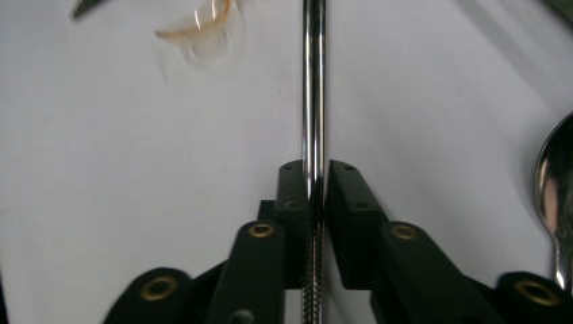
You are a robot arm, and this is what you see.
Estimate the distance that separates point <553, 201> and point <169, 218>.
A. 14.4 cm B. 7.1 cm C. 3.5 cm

A

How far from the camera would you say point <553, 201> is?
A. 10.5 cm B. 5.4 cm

A

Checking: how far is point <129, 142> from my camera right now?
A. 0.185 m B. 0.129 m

B

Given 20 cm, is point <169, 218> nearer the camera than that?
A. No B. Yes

B

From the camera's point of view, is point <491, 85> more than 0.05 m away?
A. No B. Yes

B

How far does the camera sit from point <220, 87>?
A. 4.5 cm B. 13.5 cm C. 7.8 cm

B

